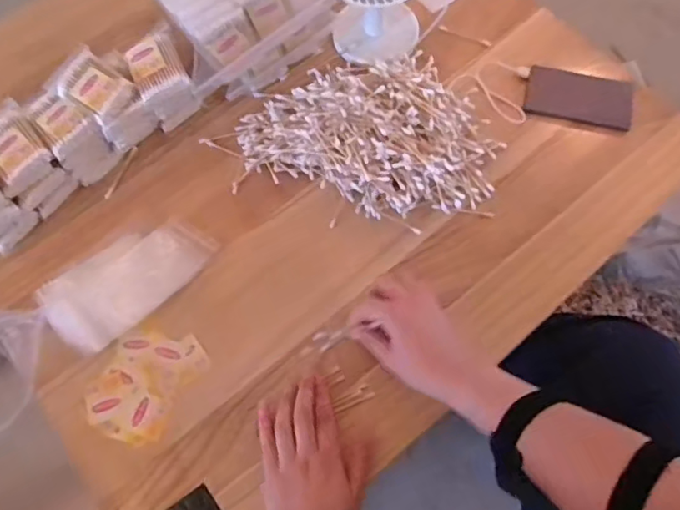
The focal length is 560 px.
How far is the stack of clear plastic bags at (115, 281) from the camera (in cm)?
61.4
